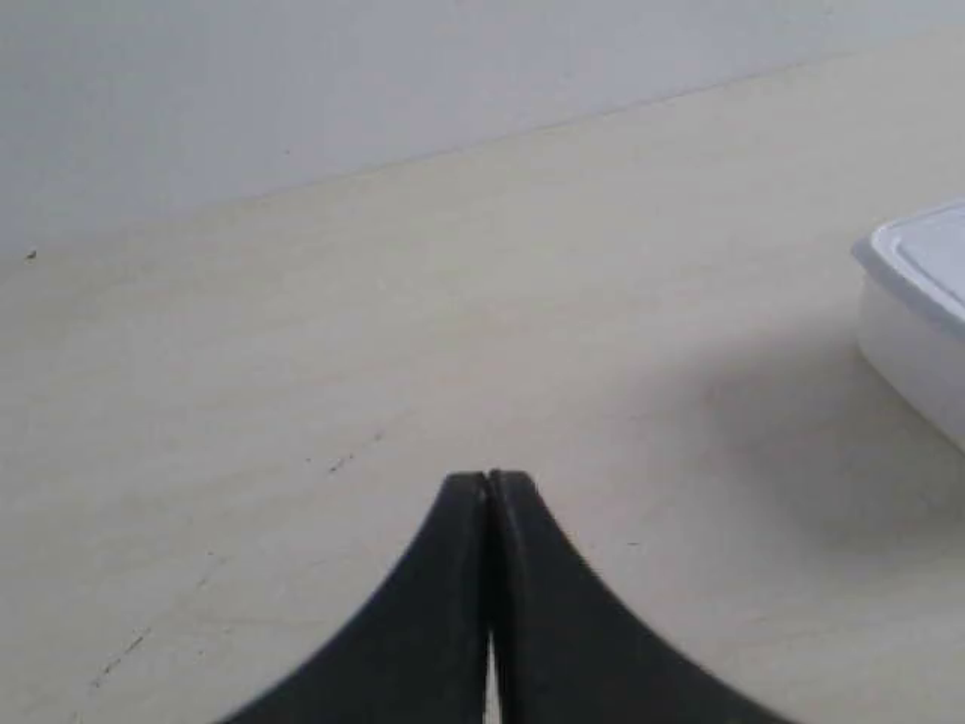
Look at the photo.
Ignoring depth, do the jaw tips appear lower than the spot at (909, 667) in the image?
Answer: No.
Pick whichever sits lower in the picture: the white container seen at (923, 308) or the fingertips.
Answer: The fingertips.
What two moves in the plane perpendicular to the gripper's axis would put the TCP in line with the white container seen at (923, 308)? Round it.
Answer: Right: 18 cm, then down: 3 cm.
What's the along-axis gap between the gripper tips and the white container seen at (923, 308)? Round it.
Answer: Approx. 19 cm.
